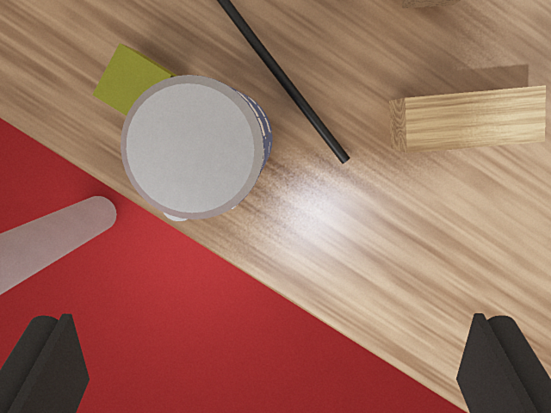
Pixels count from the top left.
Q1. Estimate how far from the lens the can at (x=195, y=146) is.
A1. Approx. 21.6cm.

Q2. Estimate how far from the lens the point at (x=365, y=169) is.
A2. Approx. 33.7cm.

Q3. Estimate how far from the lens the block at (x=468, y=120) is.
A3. Approx. 28.4cm.

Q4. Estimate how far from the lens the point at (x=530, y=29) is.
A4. Approx. 31.7cm.

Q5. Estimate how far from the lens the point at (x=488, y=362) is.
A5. Approx. 9.9cm.

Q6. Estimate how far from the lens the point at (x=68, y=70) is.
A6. Approx. 33.1cm.

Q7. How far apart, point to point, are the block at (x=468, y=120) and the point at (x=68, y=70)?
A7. Approx. 26.5cm.

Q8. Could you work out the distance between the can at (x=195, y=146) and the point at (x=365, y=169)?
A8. Approx. 15.7cm.

